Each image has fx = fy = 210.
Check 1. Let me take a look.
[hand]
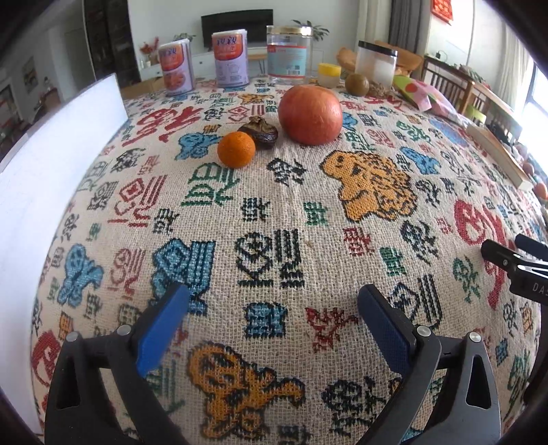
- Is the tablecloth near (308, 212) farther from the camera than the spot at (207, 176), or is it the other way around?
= spot at (207, 176)
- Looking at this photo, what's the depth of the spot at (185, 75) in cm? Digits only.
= 31.5
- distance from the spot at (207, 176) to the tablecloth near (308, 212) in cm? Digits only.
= 9.3
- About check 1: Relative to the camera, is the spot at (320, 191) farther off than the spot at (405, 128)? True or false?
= false
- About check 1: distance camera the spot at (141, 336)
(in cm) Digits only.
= 6.1
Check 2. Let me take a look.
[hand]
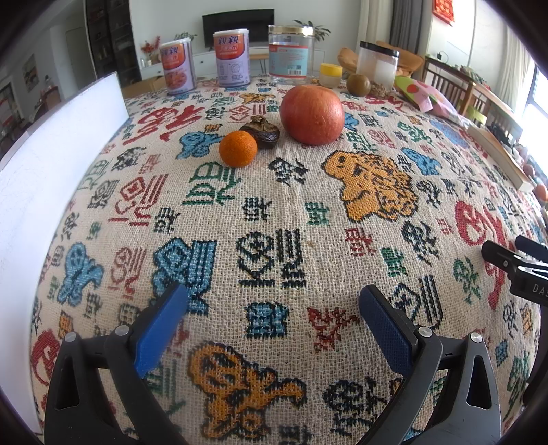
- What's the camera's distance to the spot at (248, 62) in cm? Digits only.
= 31.1
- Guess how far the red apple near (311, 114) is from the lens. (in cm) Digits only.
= 16.9
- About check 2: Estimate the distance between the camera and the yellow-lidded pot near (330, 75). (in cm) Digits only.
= 32.5
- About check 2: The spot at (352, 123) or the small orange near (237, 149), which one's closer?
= small orange near (237, 149)
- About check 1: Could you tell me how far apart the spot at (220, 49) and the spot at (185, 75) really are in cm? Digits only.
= 9.3
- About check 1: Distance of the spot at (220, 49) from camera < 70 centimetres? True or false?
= true
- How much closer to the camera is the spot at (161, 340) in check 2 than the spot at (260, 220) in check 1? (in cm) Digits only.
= 7.2
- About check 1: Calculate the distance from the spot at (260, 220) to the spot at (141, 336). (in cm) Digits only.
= 10.4
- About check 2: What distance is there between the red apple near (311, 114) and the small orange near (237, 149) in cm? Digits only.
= 7.5
